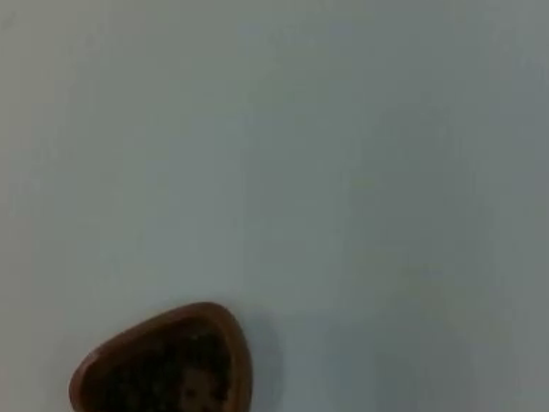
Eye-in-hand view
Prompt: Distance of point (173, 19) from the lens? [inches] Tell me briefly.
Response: The camera sees point (173, 19) at a depth of 22.3in.

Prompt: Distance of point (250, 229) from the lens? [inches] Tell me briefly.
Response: The camera sees point (250, 229) at a depth of 19.8in.

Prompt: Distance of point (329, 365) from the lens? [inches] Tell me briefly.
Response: The camera sees point (329, 365) at a depth of 18.3in.

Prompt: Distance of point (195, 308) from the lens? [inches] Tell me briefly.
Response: The camera sees point (195, 308) at a depth of 18.1in.

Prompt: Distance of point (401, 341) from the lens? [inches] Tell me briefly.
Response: The camera sees point (401, 341) at a depth of 18.5in.

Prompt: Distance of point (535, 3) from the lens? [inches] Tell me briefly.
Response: The camera sees point (535, 3) at a depth of 21.8in.

